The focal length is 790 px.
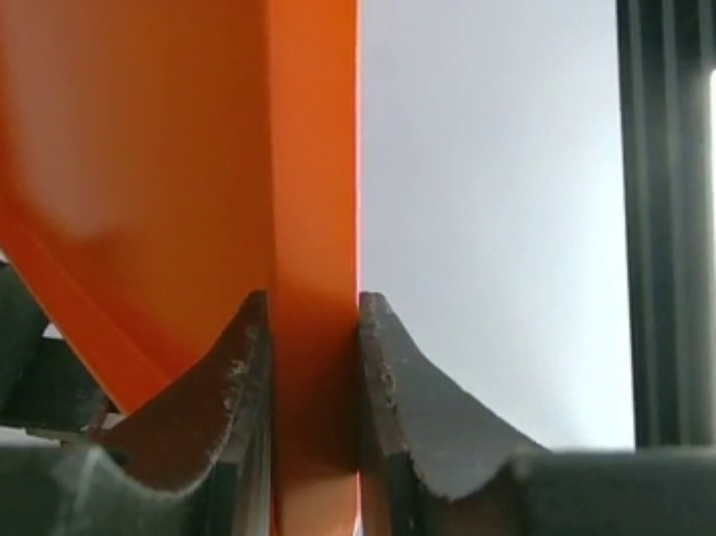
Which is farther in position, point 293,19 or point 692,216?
point 692,216

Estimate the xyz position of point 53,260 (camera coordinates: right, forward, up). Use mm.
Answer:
(-124, 315, 3)

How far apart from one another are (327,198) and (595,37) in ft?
2.83

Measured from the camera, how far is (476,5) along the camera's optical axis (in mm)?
841

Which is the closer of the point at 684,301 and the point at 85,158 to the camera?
the point at 85,158

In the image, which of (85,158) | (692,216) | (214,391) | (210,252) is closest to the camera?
(214,391)

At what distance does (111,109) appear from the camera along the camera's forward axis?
0.719 ft

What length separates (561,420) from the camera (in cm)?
100.9

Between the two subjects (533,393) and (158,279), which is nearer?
(158,279)

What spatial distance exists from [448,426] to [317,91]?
0.06m

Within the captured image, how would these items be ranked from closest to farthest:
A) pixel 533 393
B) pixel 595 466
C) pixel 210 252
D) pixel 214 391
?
pixel 595 466
pixel 214 391
pixel 210 252
pixel 533 393

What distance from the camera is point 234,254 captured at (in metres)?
0.17

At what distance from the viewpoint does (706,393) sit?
217.2cm

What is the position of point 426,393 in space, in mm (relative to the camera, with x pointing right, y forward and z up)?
(8, 97, -15)

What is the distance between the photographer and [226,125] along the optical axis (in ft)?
0.51

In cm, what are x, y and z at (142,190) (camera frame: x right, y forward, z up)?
(-5.9, 21.1, 2.1)

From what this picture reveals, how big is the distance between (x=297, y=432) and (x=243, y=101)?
0.06 metres

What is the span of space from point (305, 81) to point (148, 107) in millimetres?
88

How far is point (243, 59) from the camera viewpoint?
14.2 centimetres

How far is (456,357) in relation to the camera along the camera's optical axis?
0.93m

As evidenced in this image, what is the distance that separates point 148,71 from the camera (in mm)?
187

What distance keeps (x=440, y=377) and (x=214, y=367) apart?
0.099 feet
